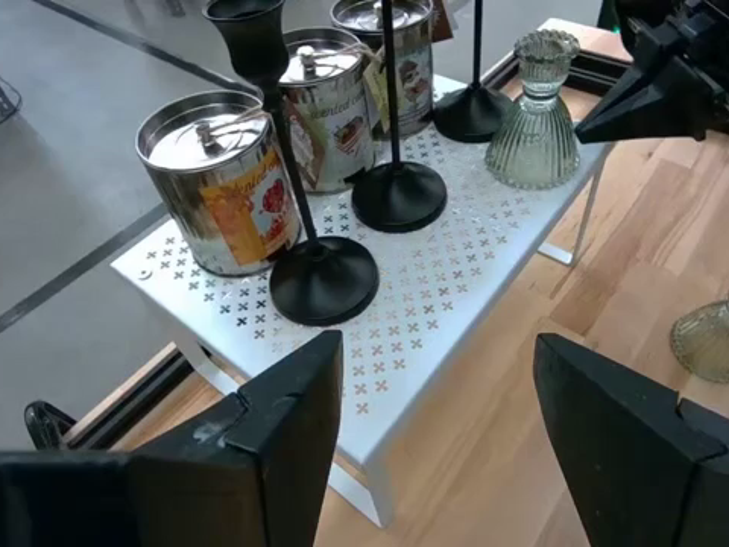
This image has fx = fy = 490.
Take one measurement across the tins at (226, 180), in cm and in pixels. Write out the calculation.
Physical size: about 11.5 cm
Edges: (184, 97), (269, 266)
Size in the image = sqrt((269 - 184)^2 + (266 - 97)^2) = 189 px
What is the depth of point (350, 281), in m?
0.299
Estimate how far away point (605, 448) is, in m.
0.077
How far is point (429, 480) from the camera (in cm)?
38.5
